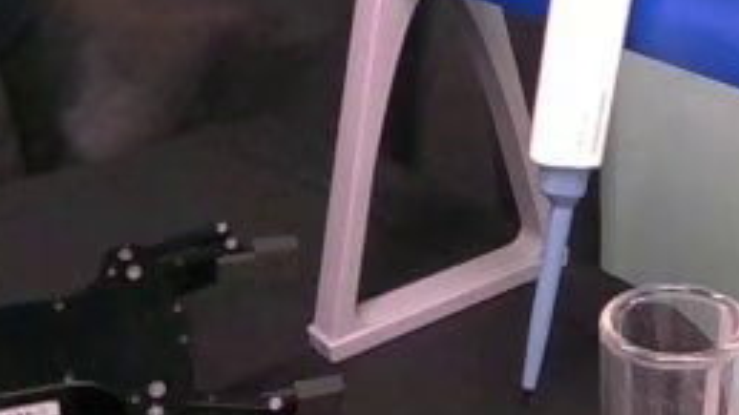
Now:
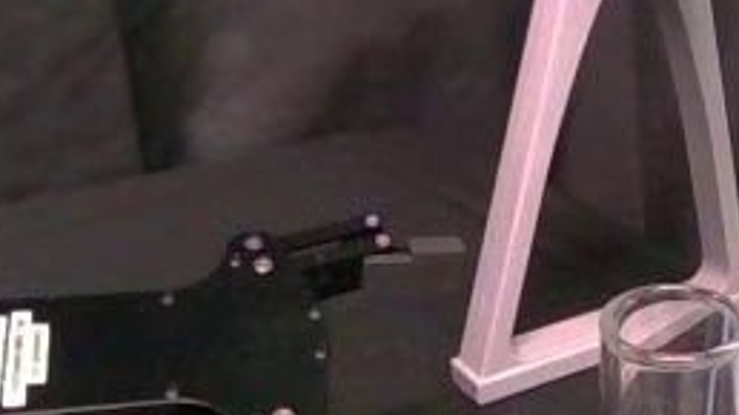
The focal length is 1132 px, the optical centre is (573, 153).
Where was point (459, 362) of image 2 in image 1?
[314, 328]
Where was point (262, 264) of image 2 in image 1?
[133, 271]
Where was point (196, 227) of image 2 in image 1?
[79, 224]
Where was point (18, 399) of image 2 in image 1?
out of view
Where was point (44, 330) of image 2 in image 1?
out of view
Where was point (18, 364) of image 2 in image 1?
out of view
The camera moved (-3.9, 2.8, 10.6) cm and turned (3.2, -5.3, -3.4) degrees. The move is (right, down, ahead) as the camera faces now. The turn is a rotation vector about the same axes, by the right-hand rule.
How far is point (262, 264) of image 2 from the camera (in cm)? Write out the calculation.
Match in image 1: (133, 271)
Lens distortion: small
Corrected for the turn = (133, 271) rotated by (-3.2, 5.3, 3.4) degrees = (239, 308)
Disparity in y = 308 - 264 = 44 px
Pixels from centre = 308 - 153 = 155 px
Depth = (focal length * move down - pixels from centre * move ahead) / disparity = (1132 * 2.8 - 155 * 10.6) / 44 = (3169.6 - 1643) / 44 = 1526.6 / 44 = 34.7 cm
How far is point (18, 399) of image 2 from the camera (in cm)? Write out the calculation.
Match in image 1: out of view, so can't triangulate
Depth ≈ 29.2 cm
